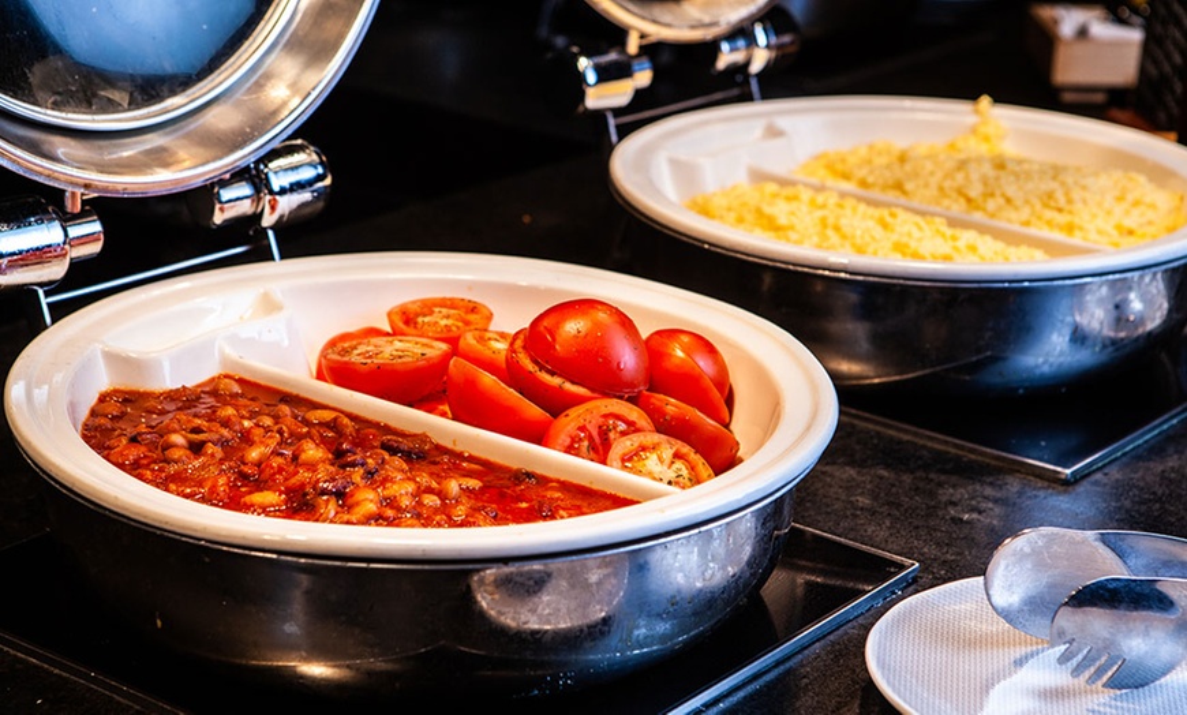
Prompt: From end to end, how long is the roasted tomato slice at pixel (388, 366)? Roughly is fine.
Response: 6 cm

